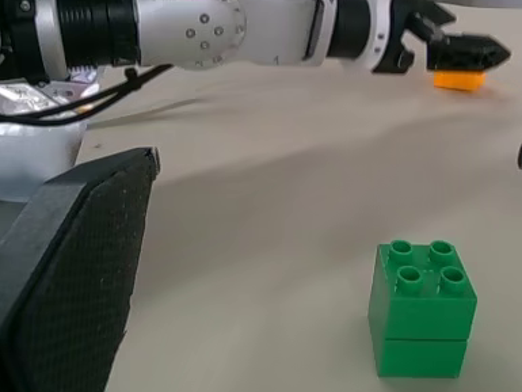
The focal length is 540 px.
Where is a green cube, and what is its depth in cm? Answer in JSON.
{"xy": [423, 308], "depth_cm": 18.5}
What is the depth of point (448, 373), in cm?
20.2
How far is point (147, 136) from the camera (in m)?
0.371
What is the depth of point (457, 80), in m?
0.474
